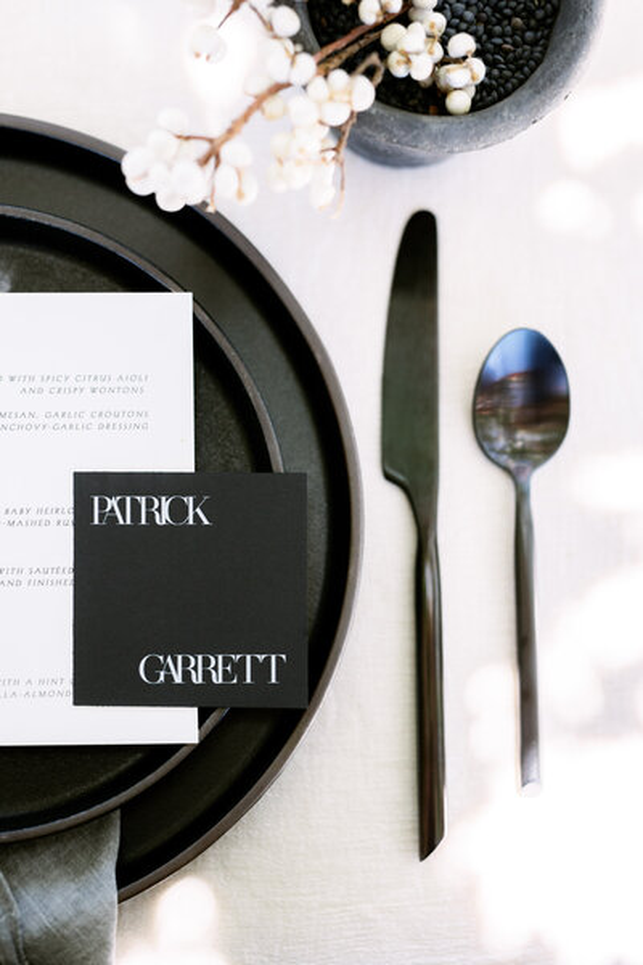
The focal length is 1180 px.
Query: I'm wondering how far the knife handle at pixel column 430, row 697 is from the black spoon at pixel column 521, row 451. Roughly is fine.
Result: 4 in
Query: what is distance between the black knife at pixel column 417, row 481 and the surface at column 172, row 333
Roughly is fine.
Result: 4 in
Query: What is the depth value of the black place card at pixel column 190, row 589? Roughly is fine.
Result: 16 in
